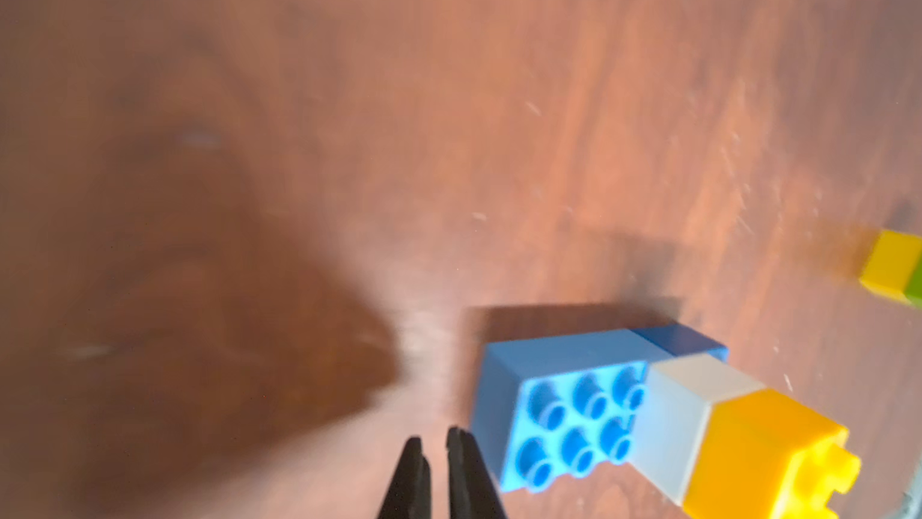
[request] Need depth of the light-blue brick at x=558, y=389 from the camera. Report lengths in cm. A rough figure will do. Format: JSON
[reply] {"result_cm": 11}
